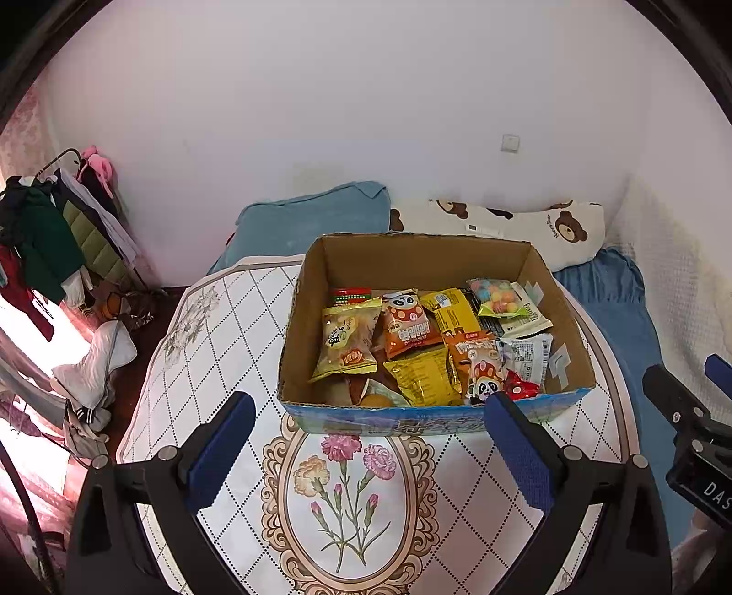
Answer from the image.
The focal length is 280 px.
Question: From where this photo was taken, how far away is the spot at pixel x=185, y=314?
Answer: Somewhere near 48.9 cm.

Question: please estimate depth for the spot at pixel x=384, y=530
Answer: 24.6 cm or so.

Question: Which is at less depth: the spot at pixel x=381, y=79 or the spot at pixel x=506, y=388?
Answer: The spot at pixel x=506, y=388, it seems.

